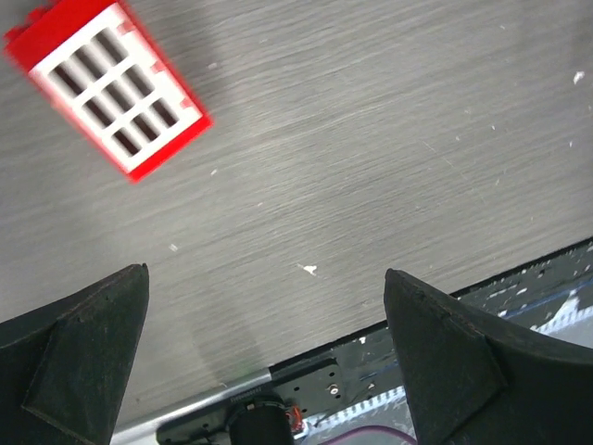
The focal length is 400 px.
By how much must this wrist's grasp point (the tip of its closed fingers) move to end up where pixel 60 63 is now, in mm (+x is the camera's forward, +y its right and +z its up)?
(53, -112, 102)

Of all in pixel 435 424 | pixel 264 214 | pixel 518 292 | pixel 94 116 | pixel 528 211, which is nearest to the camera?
pixel 435 424

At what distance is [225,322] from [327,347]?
12.0 centimetres

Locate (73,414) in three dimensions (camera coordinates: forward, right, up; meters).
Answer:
(0.089, -0.052, -0.045)

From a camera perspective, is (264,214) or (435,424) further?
(264,214)

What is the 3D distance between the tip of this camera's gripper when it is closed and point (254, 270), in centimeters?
19.8

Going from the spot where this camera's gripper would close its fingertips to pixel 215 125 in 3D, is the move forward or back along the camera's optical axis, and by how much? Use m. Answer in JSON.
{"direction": "forward", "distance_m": 0.127}

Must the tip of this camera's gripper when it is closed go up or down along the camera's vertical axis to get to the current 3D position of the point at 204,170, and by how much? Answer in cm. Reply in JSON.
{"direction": "up", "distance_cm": 5.7}

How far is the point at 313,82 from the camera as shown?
28.3 cm

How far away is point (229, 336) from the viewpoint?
0.371 meters

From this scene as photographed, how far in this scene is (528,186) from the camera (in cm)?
39.6

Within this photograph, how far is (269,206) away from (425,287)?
8.32 inches

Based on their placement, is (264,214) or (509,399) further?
(264,214)

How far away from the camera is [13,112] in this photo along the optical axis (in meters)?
0.232

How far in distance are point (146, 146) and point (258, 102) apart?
0.085 meters

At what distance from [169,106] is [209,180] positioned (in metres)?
0.075

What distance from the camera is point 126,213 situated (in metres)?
0.285

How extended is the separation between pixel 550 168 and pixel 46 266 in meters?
0.448

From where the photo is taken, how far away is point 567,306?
50.8 centimetres

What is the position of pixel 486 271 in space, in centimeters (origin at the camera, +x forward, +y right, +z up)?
(43.7, 20.2, -5.2)

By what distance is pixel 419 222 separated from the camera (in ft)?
1.231

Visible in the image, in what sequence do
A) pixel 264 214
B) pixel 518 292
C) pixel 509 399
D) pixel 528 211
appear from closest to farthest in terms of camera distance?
1. pixel 509 399
2. pixel 264 214
3. pixel 528 211
4. pixel 518 292

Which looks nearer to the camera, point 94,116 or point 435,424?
point 435,424

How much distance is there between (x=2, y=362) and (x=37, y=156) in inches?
8.95

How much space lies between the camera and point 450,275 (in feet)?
1.388

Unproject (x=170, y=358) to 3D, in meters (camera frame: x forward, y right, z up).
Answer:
(0.362, -0.117, -0.125)

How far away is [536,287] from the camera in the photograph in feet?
1.558
